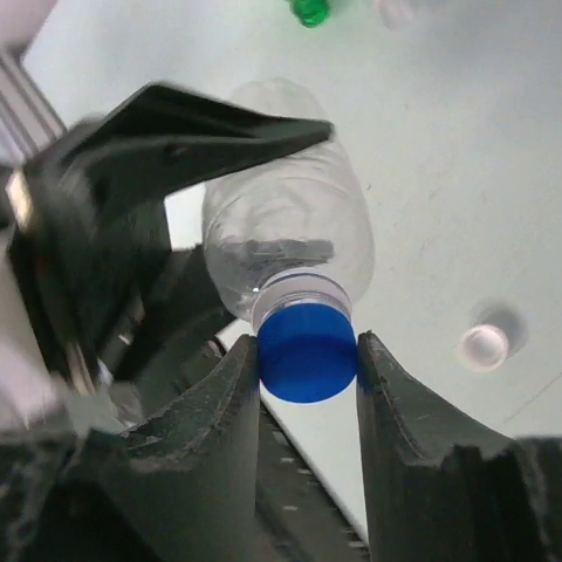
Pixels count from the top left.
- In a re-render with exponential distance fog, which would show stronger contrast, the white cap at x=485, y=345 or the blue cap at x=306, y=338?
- the blue cap
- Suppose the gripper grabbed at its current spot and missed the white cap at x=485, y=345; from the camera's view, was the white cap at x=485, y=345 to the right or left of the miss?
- right
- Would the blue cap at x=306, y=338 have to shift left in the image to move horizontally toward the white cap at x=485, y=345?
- no
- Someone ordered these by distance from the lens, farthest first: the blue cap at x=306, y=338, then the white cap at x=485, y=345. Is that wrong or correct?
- wrong
